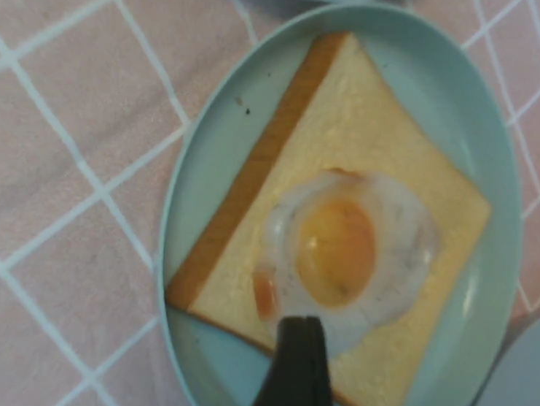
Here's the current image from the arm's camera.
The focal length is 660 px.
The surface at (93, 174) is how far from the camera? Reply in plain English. Maybe 21.0 cm.
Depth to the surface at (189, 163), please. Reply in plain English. Estimated at 22.9 cm.
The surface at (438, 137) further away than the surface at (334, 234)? yes
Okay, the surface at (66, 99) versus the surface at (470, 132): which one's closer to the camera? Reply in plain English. It's the surface at (66, 99).
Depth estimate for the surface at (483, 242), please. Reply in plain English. It's about 31.7 cm away.
